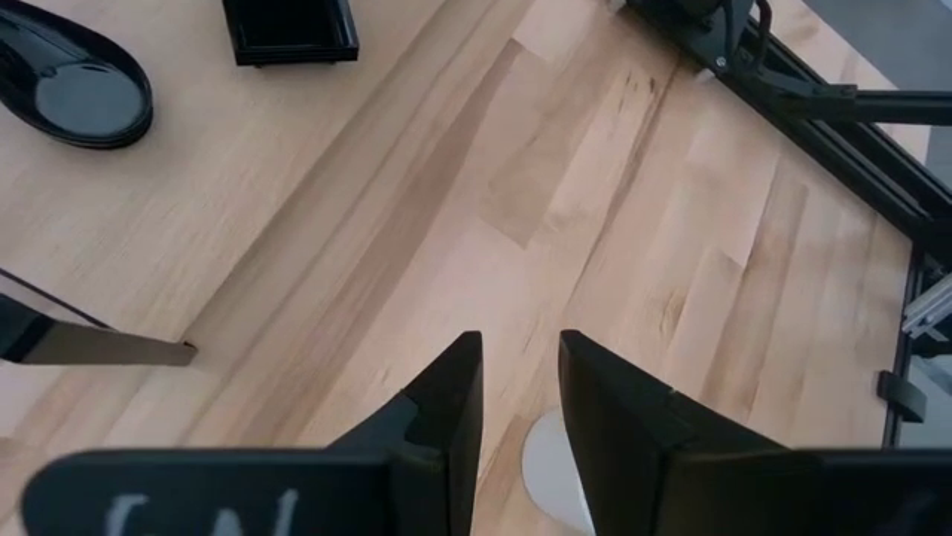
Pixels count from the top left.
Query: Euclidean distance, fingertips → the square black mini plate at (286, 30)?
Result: 23.5 centimeters.
